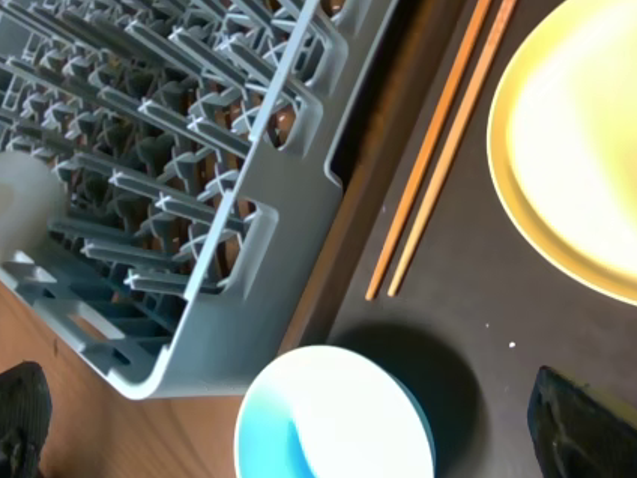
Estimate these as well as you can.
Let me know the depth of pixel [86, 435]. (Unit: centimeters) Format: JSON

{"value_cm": 42.4}

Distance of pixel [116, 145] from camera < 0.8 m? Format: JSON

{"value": true}

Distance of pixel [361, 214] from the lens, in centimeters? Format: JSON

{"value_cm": 32.9}

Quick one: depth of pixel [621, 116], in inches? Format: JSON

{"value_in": 10.5}

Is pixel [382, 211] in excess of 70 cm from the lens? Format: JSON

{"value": false}

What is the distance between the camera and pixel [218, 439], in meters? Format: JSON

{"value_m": 0.357}

